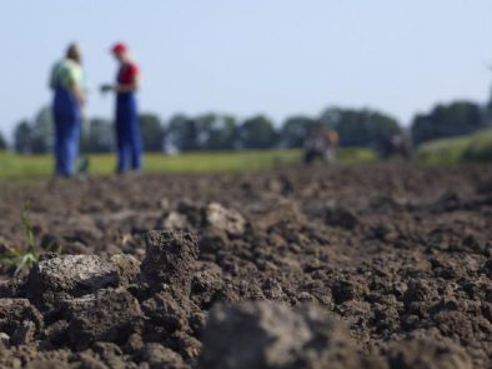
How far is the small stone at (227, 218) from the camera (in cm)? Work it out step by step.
Edge pixels: (204, 210), (245, 228)
Real size: about 23.8 cm
Apparent size = sqrt((245 - 204)^2 + (228 - 210)^2) = 45 px
Focal length: about 900 px
Depth = focal length * real size / apparent size = 900 * 23.8 / 45 = 476.0 cm
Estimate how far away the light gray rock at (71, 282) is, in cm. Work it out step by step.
Edge pixels: (24, 288), (114, 267)
Real size: about 29.6 cm
Apparent size = sqrt((114 - 24)^2 + (288 - 267)^2) = 92 px
Depth = focal length * real size / apparent size = 900 * 29.6 / 92 = 289.6 cm
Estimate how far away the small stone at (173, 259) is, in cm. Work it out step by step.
Edge pixels: (177, 230), (178, 296)
Real size: about 20.2 cm
Apparent size = sqrt((178 - 177)^2 + (296 - 230)^2) = 66 px
Depth = focal length * real size / apparent size = 900 * 20.2 / 66 = 275.5 cm
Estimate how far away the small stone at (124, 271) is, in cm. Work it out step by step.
Edge pixels: (124, 253), (124, 286)
Real size: about 11.0 cm
Apparent size = 286 - 253 = 33 px
Depth = focal length * real size / apparent size = 900 * 11.0 / 33 = 300.0 cm
